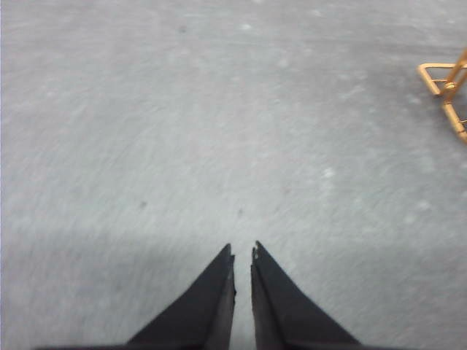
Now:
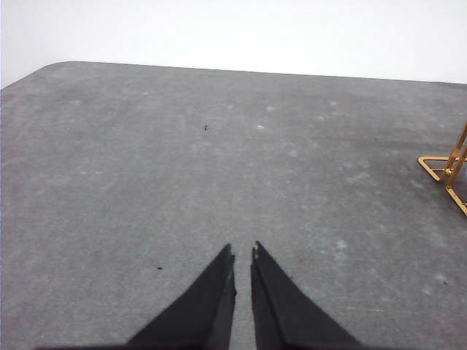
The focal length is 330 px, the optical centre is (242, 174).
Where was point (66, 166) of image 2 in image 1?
[29, 86]
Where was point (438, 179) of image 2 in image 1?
[438, 92]
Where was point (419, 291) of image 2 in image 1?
[401, 219]
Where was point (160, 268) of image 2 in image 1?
[144, 203]
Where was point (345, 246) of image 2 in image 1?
[333, 174]
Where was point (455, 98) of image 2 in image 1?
out of view
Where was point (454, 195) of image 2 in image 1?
[452, 112]
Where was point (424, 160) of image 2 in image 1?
[426, 68]
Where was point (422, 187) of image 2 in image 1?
[419, 102]
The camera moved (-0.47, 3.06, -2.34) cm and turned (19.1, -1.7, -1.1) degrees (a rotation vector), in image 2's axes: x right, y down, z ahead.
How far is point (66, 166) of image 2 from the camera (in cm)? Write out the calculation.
Same point in image 1: (29, 86)
Lens distortion: small
Without the rotation = (29, 86) rotated by (-19.1, 1.7, 1.1) degrees = (50, 195)
Shift in y = 195 - 166 = 29 px
Pixels from centre = 195 - 174 = 21 px
Depth = (focal length × move down - pixels from centre × move ahead) / shift = (330 × 3.06 - 21 × (-2.34)) / 29 = (1009.8 - (-49.14)) / 29 = 1058.94 / 29 = 36.5 cm
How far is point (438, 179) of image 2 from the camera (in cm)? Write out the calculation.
Same point in image 1: (438, 92)
Lens distortion: small
Without the rotation = (438, 92) rotated by (-19.1, 1.7, 1.1) degrees = (447, 207)
Shift in y = 207 - 179 = 28 px
Pixels from centre = 207 - 174 = 33 px
Depth = (focal length × move down - pixels from centre × move ahead) / shift = (330 × 3.06 - 33 × (-2.34)) / 28 = (1009.8 - (-77.22)) / 28 = 1087.02 / 28 = 38.8 cm
